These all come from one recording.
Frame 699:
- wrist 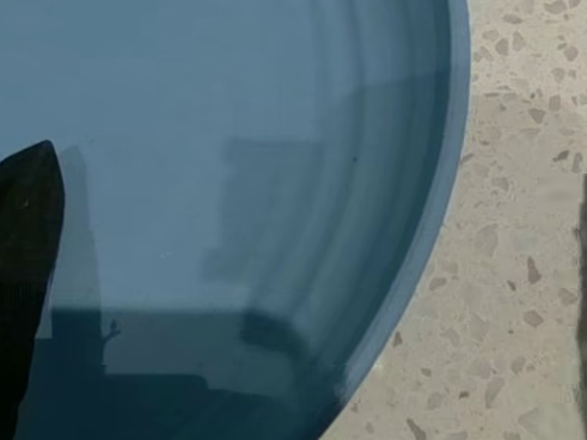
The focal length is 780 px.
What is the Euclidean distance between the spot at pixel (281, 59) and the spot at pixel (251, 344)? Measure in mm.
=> 55
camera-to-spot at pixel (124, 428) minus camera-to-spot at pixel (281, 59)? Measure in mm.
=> -24
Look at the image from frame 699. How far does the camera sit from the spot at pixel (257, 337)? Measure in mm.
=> 131
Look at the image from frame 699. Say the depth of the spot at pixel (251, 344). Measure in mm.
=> 131
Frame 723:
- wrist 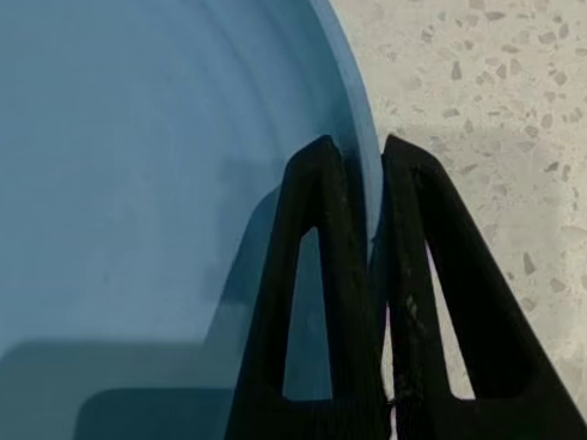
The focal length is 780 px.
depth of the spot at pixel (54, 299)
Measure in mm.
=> 151
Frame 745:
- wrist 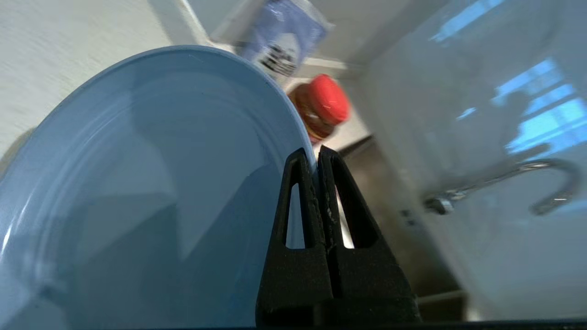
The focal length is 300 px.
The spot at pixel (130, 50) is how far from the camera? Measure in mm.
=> 358
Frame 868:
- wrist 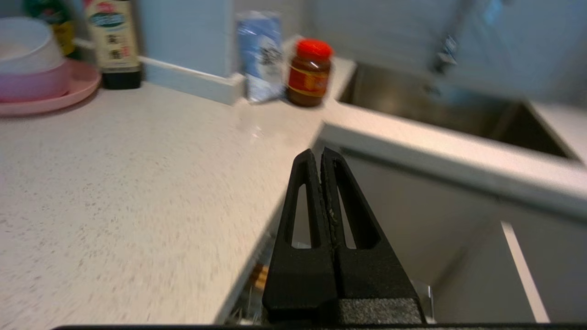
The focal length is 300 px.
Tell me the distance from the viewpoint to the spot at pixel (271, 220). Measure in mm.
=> 340
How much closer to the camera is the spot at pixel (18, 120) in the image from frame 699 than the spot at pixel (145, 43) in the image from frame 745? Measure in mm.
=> 229
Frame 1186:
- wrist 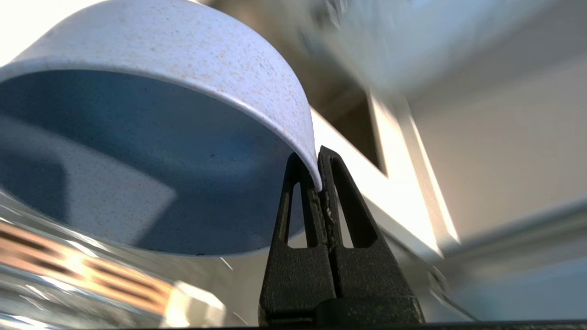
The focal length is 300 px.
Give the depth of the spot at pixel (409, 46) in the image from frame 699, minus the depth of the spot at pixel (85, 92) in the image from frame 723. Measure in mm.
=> -27
